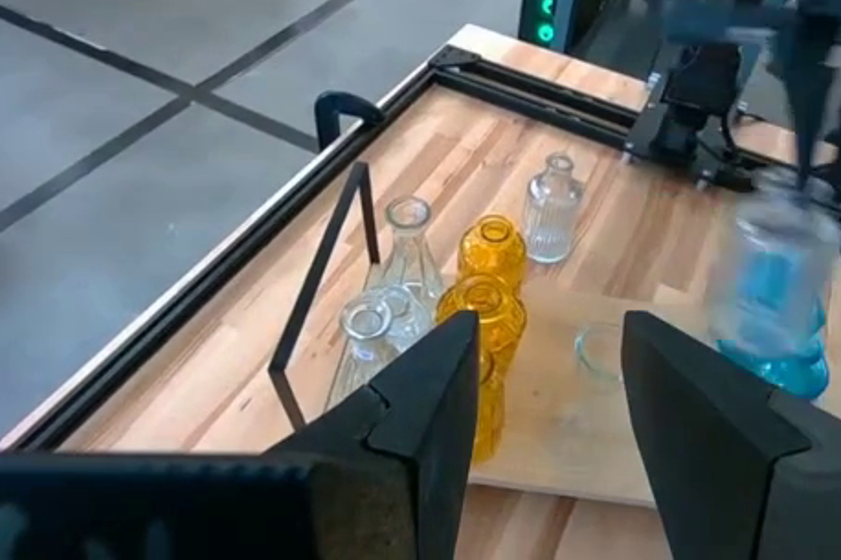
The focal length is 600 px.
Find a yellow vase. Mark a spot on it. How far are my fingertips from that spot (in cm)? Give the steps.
Where the fingertips would meet: pixel (560, 338), depth ≈ 11.0 cm
Yellow vase: pixel (491, 256), depth ≈ 51.0 cm
Ahead = object depth − fingertip depth = 51.0 − 11.0 = 40.0 cm
Right of the fingertips ≈ -2.2 cm
Down from the fingertips ≈ 0.0 cm
Straight-line distance = √(ahead² + right² + down²) = √(40.0² + (-2.2)² + 0.0²) = 40.1 cm
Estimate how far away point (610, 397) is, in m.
0.528
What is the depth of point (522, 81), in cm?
90.8
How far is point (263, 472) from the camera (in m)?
0.035
